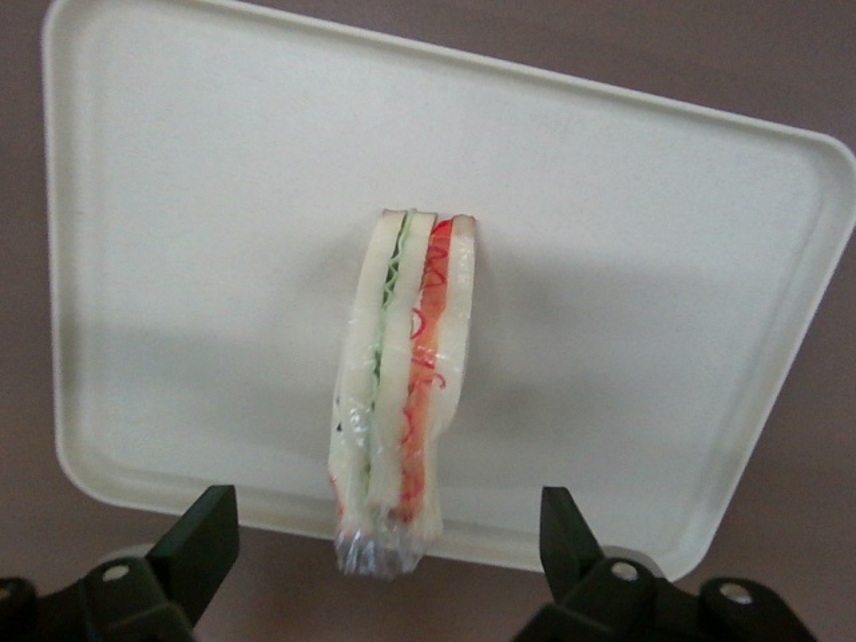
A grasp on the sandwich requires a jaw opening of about 0.048 meters.
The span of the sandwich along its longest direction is 0.159 meters.
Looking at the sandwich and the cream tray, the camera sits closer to the sandwich.
